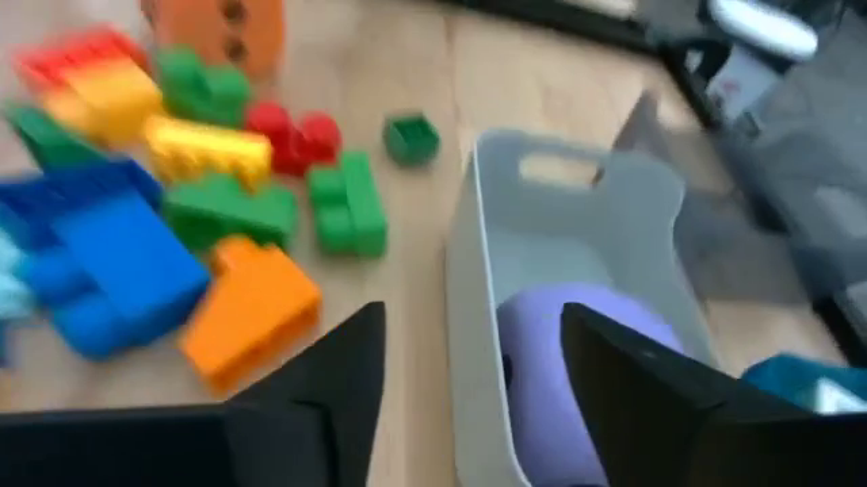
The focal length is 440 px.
A caption banner slides in from one edge of the photo. From which edge, bottom or top, must it come to cover the green brick at (212, 210) before the orange brick at (258, 313)?
top

Is more or less of the green brick at (212, 210) found on the photo's right half than on its left half?
less

After mirroring the image left-to-right, is the green brick at (212, 210) on the left or right side?
right

